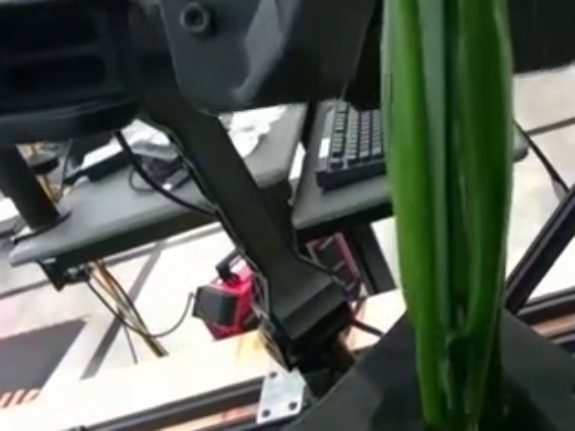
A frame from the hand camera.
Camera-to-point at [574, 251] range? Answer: 25.2in
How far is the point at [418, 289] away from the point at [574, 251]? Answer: 25.8in
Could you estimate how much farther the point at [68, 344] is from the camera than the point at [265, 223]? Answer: 85.9in
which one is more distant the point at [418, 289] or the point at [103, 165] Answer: the point at [103, 165]
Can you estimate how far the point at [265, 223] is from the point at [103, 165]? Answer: 26.1in
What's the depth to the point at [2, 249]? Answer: 159.1in
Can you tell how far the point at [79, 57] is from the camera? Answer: 5.3in
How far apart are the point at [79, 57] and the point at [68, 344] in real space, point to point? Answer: 109.7in
